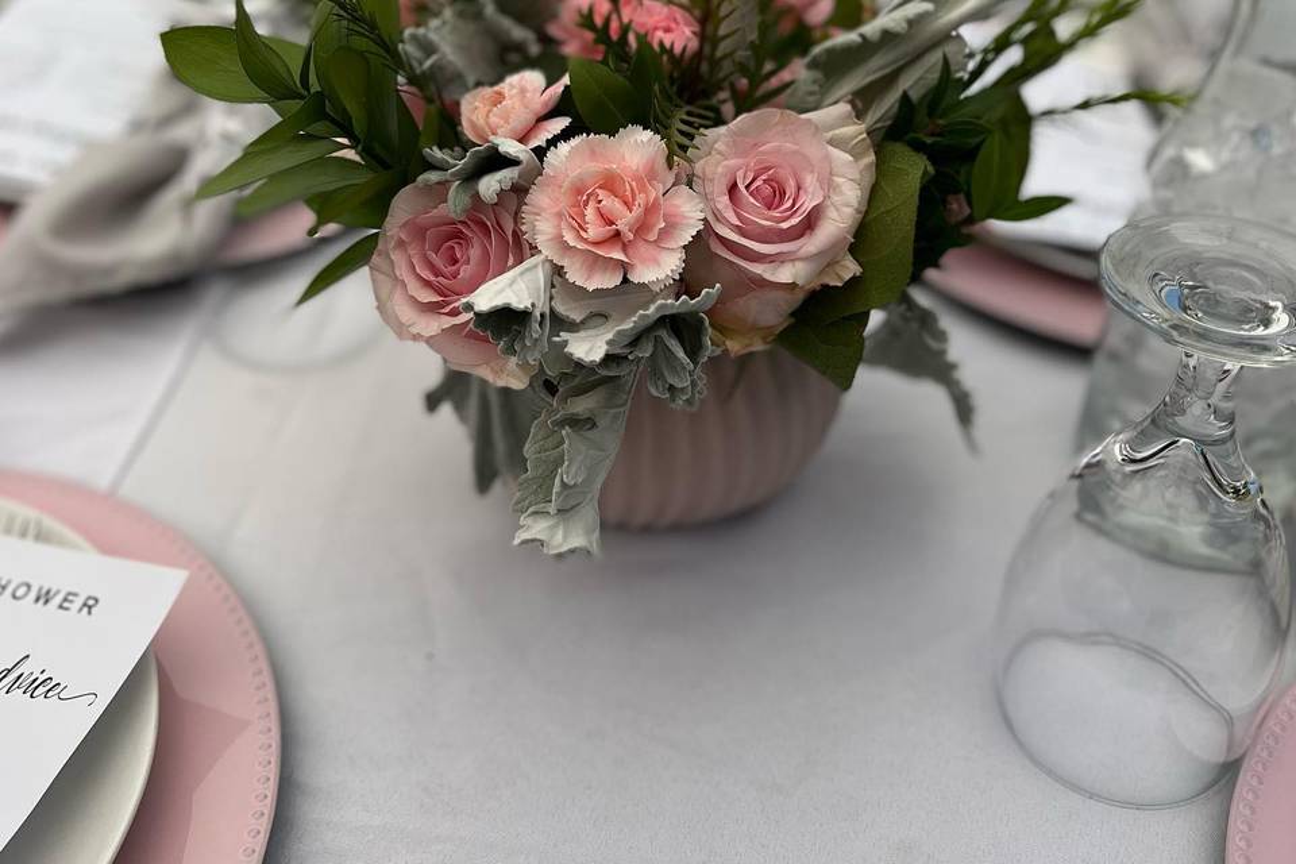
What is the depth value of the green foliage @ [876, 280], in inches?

approx. 18.9 in

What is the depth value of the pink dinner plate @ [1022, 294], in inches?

approx. 28.7 in

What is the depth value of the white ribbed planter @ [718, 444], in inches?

approx. 22.4 in

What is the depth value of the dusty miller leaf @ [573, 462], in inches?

approx. 18.3 in

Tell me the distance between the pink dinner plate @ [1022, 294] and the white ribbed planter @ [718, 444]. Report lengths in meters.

approx. 0.232 m

